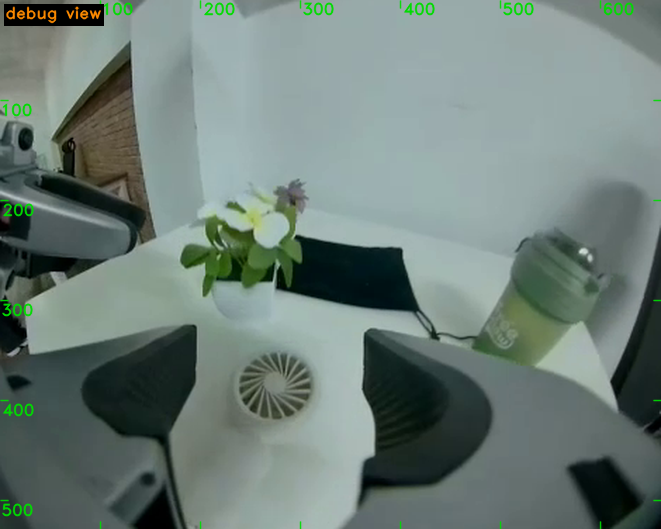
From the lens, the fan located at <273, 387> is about 0.145 m away.
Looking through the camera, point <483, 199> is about 0.447 m away.
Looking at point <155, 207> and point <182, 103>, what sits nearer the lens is point <182, 103>.
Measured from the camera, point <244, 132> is 0.530 m away.
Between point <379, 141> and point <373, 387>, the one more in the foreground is point <373, 387>.
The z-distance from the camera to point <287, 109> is 0.470 m.
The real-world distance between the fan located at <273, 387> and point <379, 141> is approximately 0.515 m.
